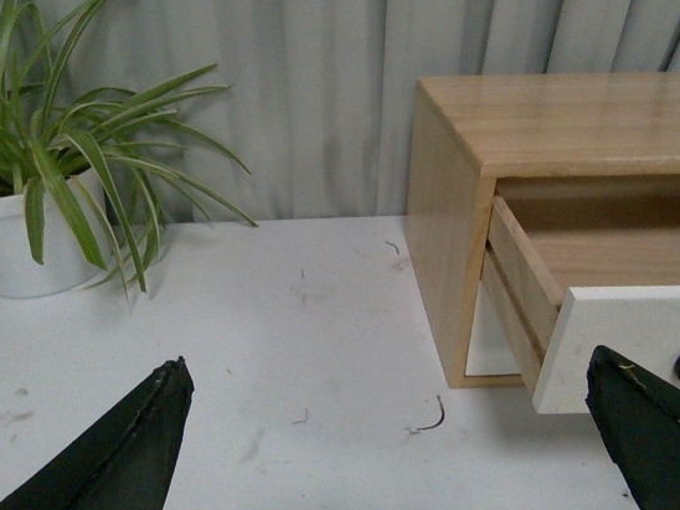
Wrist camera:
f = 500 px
> distance from camera to the point at 248,134, in centimetres? Answer in a sentence.
From the lens, the point at 248,134 is about 61.9 centimeters away.
> What's the as-the-crow-flies distance from the point at 344,428 to the point at 192,127, in centimetres? Answer in a sentence.
The distance separating the point at 344,428 and the point at 192,127 is roughly 40.3 centimeters.
> Please determine how far apart the point at 88,178 and the point at 495,214 are. Use centimetres. Answer in a sentence.
Between the point at 88,178 and the point at 495,214, the distance is 40.1 centimeters.
> The point at 344,428 vs the point at 237,56: is the first one farther from the camera? (Y/N)
N
